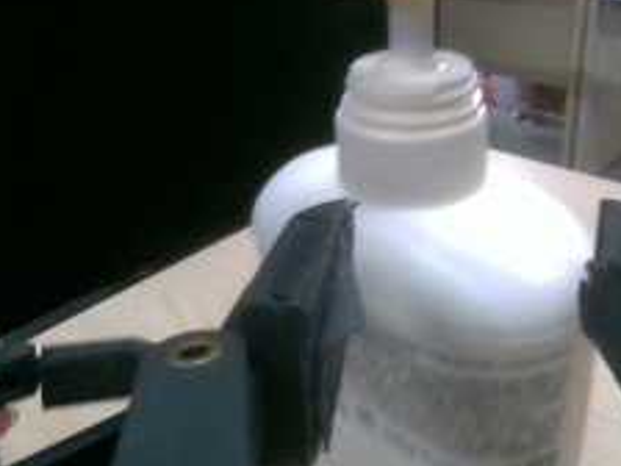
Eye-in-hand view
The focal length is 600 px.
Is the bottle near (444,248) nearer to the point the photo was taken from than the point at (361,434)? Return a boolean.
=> true
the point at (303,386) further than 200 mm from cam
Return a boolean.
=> false
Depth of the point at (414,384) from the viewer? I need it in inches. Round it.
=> 5 in
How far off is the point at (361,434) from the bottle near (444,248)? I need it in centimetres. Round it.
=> 6 cm
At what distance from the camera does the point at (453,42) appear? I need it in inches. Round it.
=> 74 in
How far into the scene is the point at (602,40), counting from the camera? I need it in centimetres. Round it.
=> 151 cm
